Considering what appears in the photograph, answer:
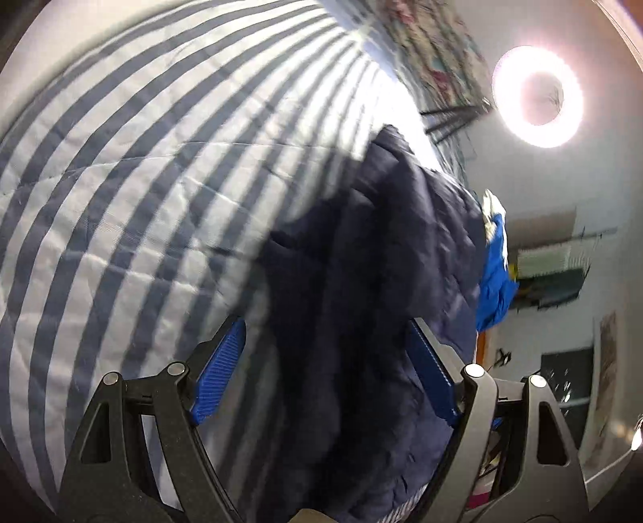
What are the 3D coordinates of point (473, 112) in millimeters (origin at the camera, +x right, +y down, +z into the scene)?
(391, -373, 474)

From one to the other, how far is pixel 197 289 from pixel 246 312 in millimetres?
31

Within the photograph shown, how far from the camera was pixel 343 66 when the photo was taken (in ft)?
0.857

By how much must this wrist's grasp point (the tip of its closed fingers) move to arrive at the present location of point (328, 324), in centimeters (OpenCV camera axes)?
(0.4, 0.3, 0.3)

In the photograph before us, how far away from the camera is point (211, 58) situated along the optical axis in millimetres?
124

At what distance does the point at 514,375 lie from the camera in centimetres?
247.6

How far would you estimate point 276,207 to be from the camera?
15.6 centimetres

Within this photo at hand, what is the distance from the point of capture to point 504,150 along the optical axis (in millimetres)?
1222

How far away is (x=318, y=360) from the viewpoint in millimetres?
128

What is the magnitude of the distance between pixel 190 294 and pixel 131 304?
0.032m

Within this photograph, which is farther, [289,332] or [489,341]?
[489,341]

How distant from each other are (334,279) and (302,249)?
2.9 centimetres

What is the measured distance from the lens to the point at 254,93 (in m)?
0.152

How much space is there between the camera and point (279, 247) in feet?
0.489

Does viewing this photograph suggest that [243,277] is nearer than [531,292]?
Yes

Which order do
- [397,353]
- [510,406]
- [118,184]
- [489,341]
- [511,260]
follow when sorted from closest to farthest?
1. [510,406]
2. [118,184]
3. [397,353]
4. [489,341]
5. [511,260]

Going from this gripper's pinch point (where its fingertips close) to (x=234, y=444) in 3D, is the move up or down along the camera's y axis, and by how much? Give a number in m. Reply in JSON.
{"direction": "down", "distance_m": 0.075}

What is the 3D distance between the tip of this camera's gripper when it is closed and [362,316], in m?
0.024

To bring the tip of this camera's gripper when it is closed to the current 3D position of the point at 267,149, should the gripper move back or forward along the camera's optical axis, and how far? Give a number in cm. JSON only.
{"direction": "forward", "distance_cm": 2.5}

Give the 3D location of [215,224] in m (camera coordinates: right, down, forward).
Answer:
(-0.057, -0.017, 0.125)

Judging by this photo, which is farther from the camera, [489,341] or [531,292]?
[531,292]

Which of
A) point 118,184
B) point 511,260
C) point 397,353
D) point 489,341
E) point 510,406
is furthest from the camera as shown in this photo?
point 511,260

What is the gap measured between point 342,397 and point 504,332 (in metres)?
4.141

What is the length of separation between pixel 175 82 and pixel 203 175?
7.1 centimetres

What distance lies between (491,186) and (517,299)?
1.888 m

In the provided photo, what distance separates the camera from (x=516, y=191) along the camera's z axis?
1457 mm

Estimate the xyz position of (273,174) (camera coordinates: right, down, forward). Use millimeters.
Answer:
(-32, -54, 157)
